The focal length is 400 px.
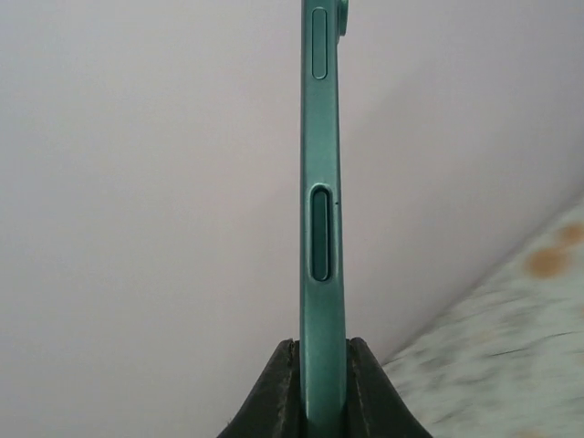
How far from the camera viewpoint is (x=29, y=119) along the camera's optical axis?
268 mm

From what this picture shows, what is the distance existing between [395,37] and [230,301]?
10.15 inches

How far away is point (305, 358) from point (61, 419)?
395 millimetres

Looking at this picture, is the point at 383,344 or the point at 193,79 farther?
the point at 383,344

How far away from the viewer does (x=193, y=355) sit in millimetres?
370

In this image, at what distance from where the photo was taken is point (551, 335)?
31.9cm

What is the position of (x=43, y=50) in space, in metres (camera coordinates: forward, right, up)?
(0.254, -0.156, 0.106)

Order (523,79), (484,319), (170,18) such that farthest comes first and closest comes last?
(484,319) > (523,79) > (170,18)

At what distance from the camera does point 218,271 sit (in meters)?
0.342

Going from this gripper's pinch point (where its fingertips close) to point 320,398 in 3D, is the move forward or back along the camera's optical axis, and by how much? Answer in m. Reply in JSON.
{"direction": "back", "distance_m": 0.027}

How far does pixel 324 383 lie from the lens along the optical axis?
0.069 m

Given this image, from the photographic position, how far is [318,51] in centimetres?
8.9

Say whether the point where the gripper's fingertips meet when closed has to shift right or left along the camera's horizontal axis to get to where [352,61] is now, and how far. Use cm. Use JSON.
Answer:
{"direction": "right", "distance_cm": 3.9}

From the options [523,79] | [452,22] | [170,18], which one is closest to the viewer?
[170,18]

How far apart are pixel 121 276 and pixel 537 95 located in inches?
15.40

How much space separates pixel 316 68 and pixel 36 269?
307 millimetres

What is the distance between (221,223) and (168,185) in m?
0.051

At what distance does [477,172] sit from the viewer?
358 mm

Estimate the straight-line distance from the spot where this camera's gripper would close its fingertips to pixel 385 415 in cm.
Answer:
3.8

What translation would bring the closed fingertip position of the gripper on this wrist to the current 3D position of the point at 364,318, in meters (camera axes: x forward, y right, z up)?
(0.299, 0.066, -0.066)

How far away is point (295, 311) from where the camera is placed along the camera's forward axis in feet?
1.226

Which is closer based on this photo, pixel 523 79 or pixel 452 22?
pixel 452 22

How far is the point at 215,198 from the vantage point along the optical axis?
317 millimetres

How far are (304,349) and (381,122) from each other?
0.279 m

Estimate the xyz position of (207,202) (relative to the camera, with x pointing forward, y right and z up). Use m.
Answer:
(0.317, -0.066, 0.013)

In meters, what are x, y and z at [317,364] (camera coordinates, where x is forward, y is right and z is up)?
(0.071, 0.005, -0.026)

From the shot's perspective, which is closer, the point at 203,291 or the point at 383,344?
the point at 203,291
